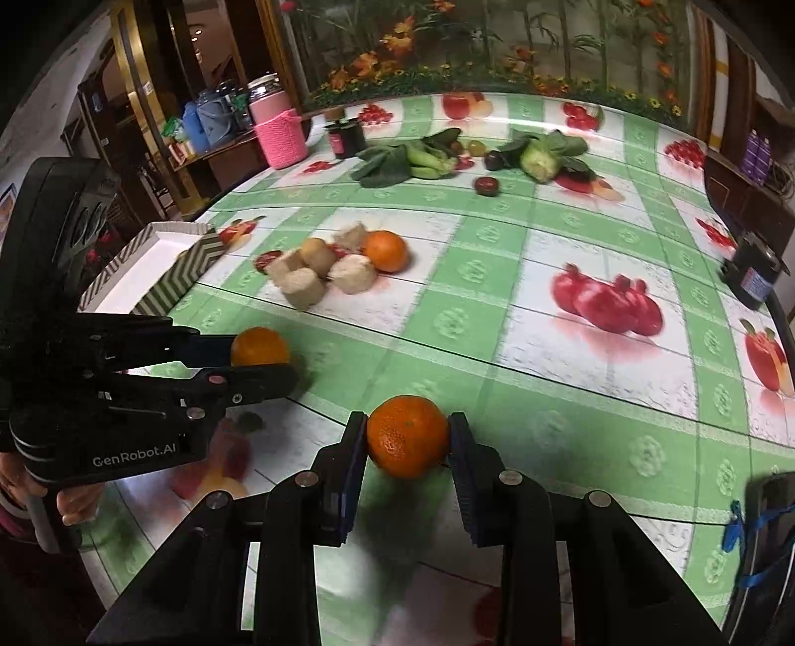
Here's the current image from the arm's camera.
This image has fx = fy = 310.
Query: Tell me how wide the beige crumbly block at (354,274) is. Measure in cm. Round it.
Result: 3 centimeters
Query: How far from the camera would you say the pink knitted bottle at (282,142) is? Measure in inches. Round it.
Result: 16 inches
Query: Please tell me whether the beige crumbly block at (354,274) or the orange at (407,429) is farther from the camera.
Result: the beige crumbly block
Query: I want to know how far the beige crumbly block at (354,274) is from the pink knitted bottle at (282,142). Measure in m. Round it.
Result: 0.41 meters
